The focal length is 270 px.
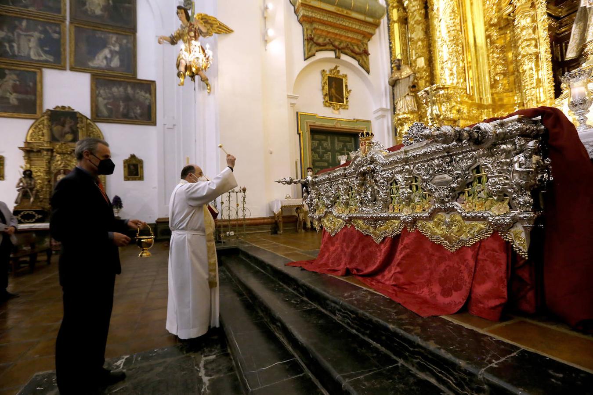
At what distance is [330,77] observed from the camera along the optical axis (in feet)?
27.0

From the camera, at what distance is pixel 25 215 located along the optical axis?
25.1ft

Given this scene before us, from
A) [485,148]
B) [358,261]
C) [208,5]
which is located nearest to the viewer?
[485,148]

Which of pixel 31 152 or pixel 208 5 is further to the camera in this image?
pixel 31 152

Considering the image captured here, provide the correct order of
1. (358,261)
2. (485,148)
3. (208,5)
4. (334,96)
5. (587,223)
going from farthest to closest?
(334,96)
(208,5)
(358,261)
(485,148)
(587,223)

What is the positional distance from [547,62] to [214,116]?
6.59m

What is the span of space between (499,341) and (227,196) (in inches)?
229

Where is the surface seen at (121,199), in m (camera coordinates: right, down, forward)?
(-5.90, 0.05, 9.07)

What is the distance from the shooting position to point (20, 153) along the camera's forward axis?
8242mm

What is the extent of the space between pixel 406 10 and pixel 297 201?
21.9 feet

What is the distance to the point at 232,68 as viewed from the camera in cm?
646

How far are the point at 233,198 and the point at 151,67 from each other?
692 cm

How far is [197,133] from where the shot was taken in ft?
24.6

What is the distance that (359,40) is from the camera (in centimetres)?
852

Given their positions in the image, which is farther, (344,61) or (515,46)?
(344,61)

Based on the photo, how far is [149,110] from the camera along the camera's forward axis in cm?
966

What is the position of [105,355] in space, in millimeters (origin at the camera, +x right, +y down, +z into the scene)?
(-1396, 1156, 1961)

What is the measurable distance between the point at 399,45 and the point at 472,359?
9.15m

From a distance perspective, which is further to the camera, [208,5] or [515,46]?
[208,5]

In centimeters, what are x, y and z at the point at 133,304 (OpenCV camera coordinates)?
(-178, 118, 294)

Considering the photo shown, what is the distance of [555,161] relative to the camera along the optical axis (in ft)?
4.21

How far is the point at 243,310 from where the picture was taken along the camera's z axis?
249 centimetres

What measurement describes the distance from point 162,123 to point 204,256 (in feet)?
28.9
